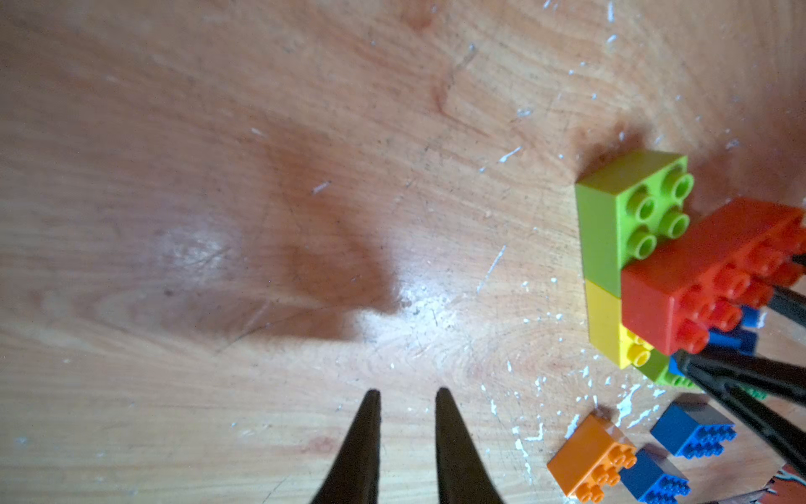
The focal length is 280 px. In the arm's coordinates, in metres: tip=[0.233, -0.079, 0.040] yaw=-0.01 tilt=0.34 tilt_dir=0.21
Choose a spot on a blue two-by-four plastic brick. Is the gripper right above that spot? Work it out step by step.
Blue two-by-four plastic brick: at (653, 480)
Where the gripper would land: (386, 349)
Error right in the picture ≈ 0.210 m
Error up in the picture ≈ -0.169 m
Picture right, in the arm's axes = (cos(yaw), sin(yaw)) = (cos(-0.01), sin(-0.01)) = (1.000, -0.010)
Picture up, in the arm's axes = (-sin(yaw), cos(yaw)) = (0.010, 1.000)
Move = error right × picture right + error up × picture up = 0.210 × (1.000, -0.010) + (-0.169) × (0.010, 1.000) = (0.208, -0.171) m
Target = tip + move = (0.233, -0.079) + (0.208, -0.171) = (0.441, -0.250) m
Length of the move = √(0.208² + (-0.171)²) = 0.269 m
Lined up (within 0.02 m)? 0.269 ≥ 0.02, so no
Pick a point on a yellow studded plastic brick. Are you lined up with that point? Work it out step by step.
Yellow studded plastic brick: at (617, 342)
Where the gripper would land: (386, 349)
Error right in the picture ≈ 0.114 m
Error up in the picture ≈ -0.014 m, after correcting for the viewing angle (in raw pixels, the point is above the landing spot)
Picture right, in the arm's axes = (cos(yaw), sin(yaw)) = (cos(-0.01), sin(-0.01)) = (1.000, -0.010)
Picture up, in the arm's axes = (-sin(yaw), cos(yaw)) = (0.010, 1.000)
Move = error right × picture right + error up × picture up = 0.114 × (1.000, -0.010) + (-0.014) × (0.010, 1.000) = (0.114, -0.015) m
Target = tip + move = (0.233, -0.079) + (0.114, -0.015) = (0.347, -0.094) m
Length of the move = √(0.114² + (-0.015)²) = 0.115 m
Lined up (within 0.02 m)? 0.115 ≥ 0.02, so no
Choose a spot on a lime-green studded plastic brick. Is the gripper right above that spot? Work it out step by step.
Lime-green studded plastic brick: at (631, 198)
Where the gripper would land: (386, 349)
Error right in the picture ≈ 0.090 m
Error up in the picture ≈ 0.057 m
Picture right, in the arm's axes = (cos(yaw), sin(yaw)) = (cos(-0.01), sin(-0.01)) = (1.000, -0.010)
Picture up, in the arm's axes = (-sin(yaw), cos(yaw)) = (0.010, 1.000)
Move = error right × picture right + error up × picture up = 0.090 × (1.000, -0.010) + 0.057 × (0.010, 1.000) = (0.091, 0.056) m
Target = tip + move = (0.233, -0.079) + (0.091, 0.056) = (0.324, -0.023) m
Length of the move = √(0.091² + 0.056²) = 0.107 m
Lined up (within 0.02 m)? 0.107 ≥ 0.02, so no
